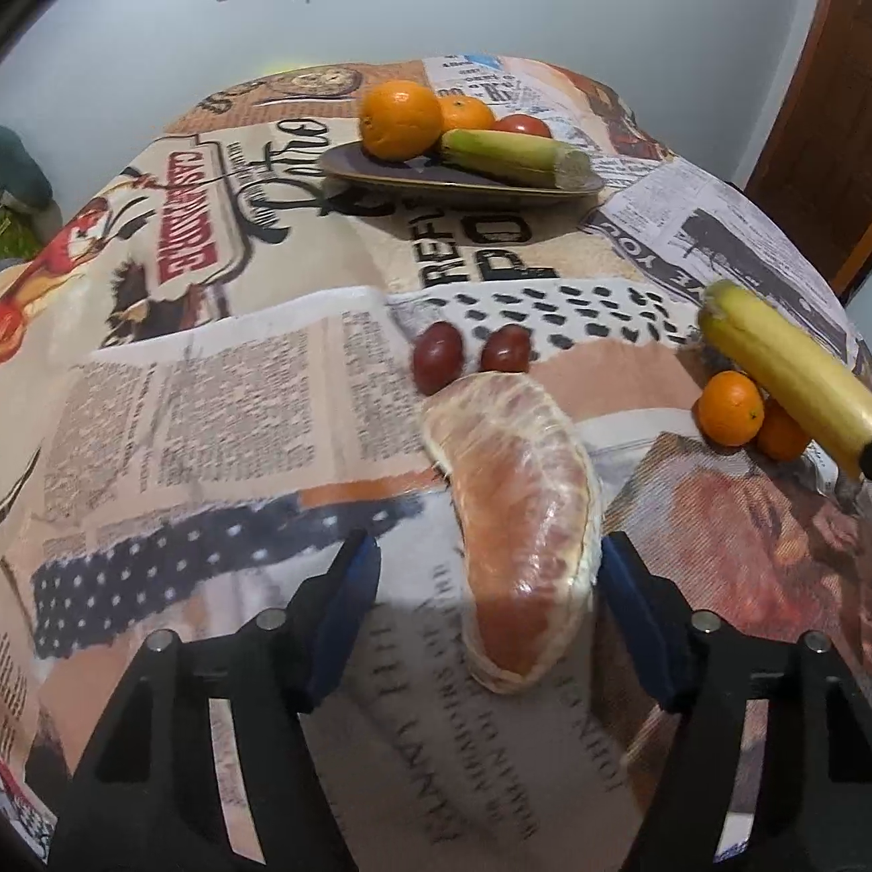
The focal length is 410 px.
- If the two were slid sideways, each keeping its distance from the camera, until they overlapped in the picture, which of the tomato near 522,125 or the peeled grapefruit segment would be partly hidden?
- The tomato.
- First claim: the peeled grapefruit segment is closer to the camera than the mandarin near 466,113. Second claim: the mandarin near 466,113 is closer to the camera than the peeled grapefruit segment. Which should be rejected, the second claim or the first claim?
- The second claim.
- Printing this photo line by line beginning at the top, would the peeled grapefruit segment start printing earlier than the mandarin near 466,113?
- No.
